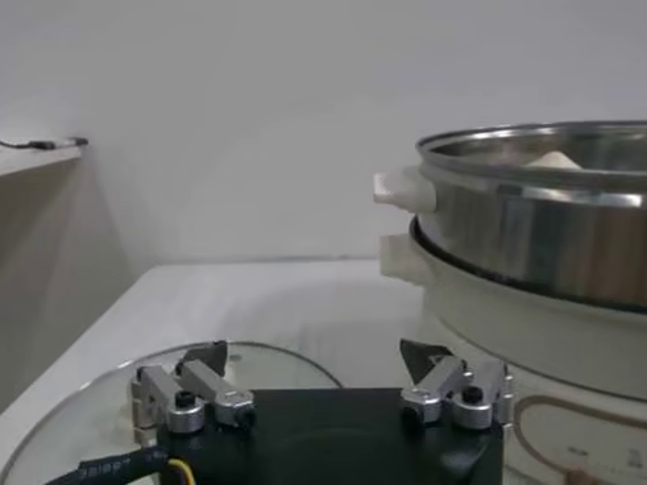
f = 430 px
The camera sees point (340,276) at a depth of 66.6 centimetres.
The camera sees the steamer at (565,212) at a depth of 24.0 centimetres.
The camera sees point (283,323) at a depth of 53.5 centimetres.
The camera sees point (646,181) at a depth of 21.6 centimetres.
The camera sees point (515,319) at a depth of 28.0 centimetres.
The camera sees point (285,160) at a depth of 68.4 centimetres.
